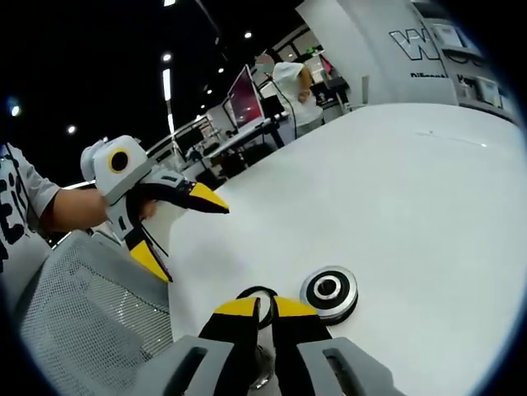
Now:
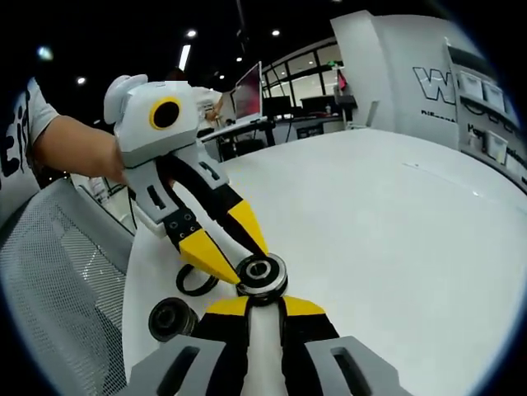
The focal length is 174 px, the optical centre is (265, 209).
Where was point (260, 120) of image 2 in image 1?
[265, 123]
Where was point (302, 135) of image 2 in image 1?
[305, 129]
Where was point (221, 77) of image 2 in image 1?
[209, 91]
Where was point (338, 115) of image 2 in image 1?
[333, 100]
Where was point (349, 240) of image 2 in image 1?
[400, 229]
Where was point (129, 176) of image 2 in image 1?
moved
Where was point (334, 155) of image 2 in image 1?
[349, 141]
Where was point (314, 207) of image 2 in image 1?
[353, 202]
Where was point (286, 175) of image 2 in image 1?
[311, 173]
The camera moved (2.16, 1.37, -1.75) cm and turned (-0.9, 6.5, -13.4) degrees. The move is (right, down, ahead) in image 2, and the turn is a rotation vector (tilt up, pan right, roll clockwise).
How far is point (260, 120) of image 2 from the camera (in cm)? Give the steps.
Same point in image 1: (265, 123)
Lens distortion: too large to triangulate
Depth ≈ 58.1 cm
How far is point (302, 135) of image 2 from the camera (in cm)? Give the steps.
Same point in image 1: (305, 129)
Lens distortion: too large to triangulate
Depth ≈ 193.0 cm
